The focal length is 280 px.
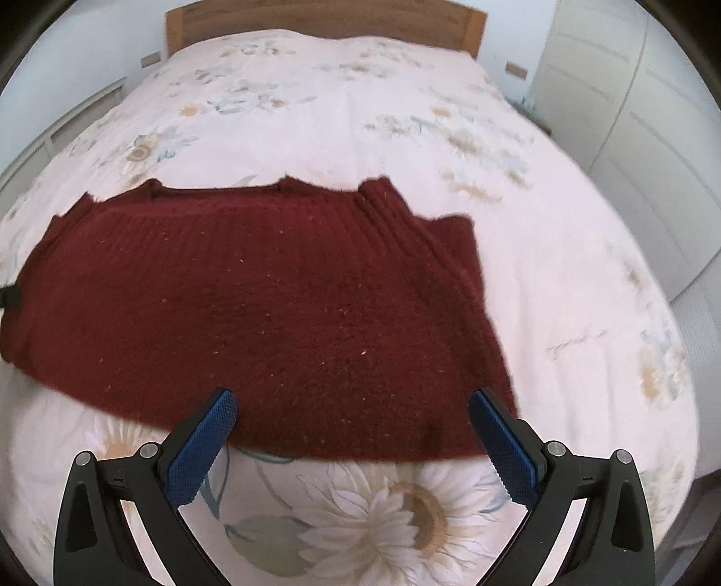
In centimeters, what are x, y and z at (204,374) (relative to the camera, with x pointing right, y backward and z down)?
(-9.8, -15.9, 4.4)

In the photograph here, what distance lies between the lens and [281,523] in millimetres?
127

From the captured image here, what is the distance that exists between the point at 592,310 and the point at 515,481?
0.939 ft

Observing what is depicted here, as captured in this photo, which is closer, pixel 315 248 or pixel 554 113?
pixel 315 248

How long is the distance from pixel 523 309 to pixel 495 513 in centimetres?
17.5

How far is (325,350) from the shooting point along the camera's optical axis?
17.6cm

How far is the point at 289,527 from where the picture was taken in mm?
127

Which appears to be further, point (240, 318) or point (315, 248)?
point (315, 248)

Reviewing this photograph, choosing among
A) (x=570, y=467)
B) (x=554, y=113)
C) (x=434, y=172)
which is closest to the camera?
(x=570, y=467)

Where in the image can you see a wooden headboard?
(324,18)

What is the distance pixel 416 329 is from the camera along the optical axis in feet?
0.62

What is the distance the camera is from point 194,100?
1.558ft

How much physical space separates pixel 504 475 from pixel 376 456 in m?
0.09

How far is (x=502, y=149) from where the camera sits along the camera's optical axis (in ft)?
1.40

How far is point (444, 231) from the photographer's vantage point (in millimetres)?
233

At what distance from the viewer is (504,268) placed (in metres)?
0.24

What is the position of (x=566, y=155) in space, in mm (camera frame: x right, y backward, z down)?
(626, -557, -452)

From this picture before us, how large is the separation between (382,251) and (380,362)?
0.09 m
